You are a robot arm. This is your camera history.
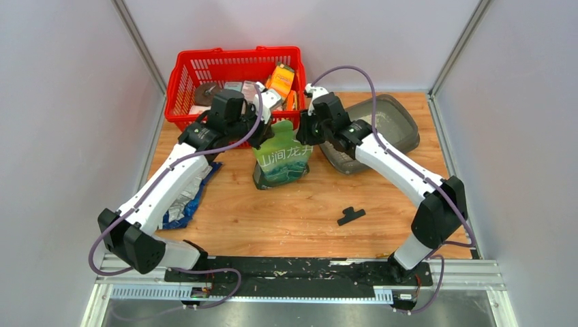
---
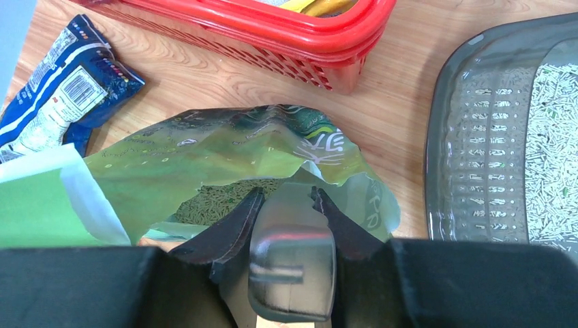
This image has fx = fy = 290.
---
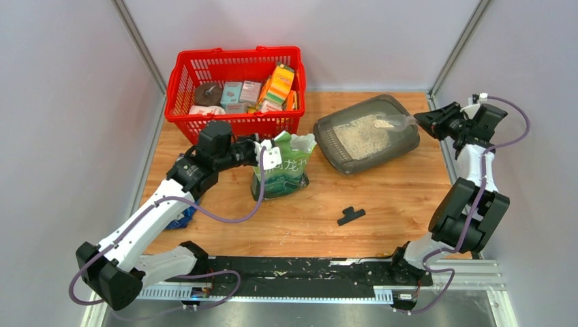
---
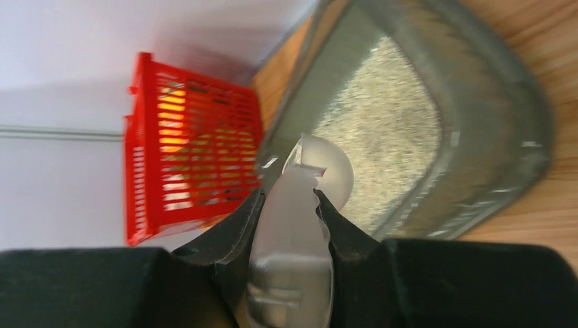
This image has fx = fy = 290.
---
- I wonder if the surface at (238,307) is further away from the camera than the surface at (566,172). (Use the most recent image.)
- no
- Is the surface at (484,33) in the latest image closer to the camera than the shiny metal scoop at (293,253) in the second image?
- no
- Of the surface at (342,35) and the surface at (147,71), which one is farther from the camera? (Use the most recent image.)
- the surface at (147,71)
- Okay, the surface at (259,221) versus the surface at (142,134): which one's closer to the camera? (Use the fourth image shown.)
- the surface at (259,221)
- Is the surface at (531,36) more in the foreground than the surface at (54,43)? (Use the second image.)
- yes
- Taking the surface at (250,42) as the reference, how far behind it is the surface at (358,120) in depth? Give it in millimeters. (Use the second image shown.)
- approx. 207 millimetres
